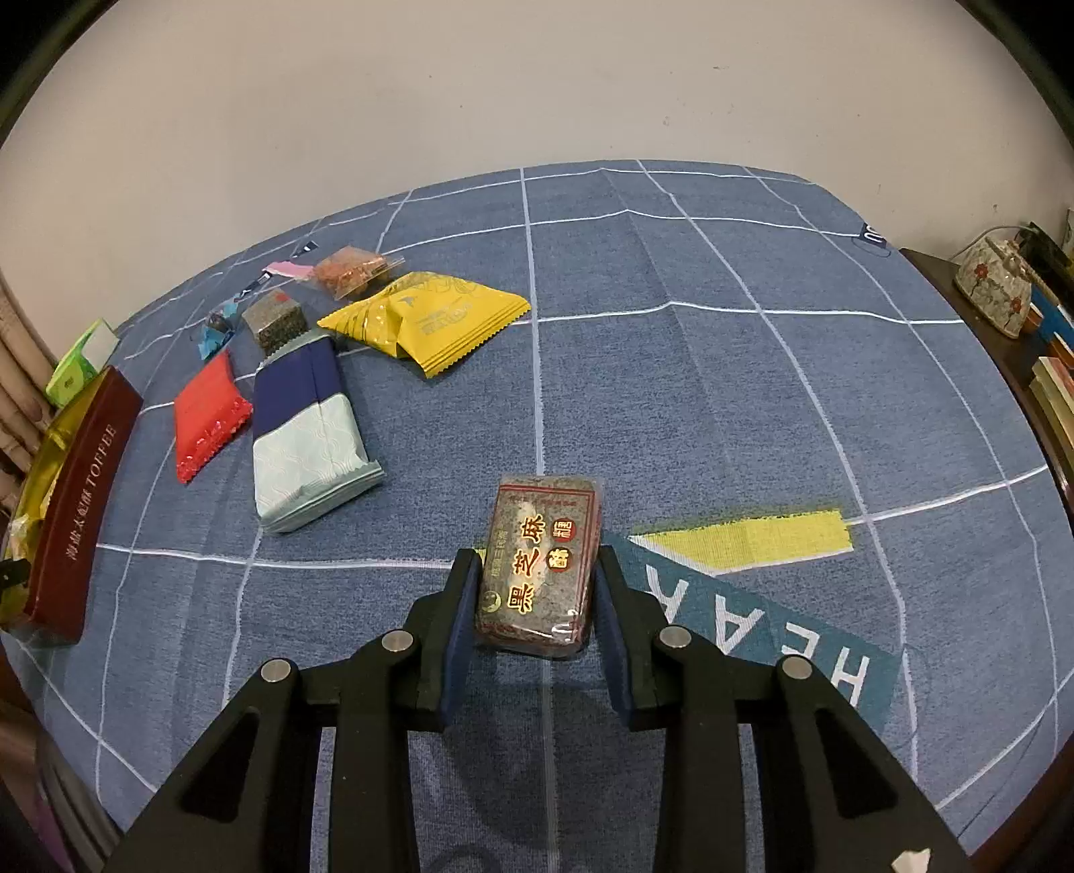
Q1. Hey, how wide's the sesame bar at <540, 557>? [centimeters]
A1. around 3.0 cm

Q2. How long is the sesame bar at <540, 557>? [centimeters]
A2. around 5.1 cm

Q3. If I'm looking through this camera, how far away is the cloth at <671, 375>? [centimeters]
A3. around 16.9 cm

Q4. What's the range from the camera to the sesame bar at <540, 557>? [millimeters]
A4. around 110 mm

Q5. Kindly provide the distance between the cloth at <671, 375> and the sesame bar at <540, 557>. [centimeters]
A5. around 10.3 cm

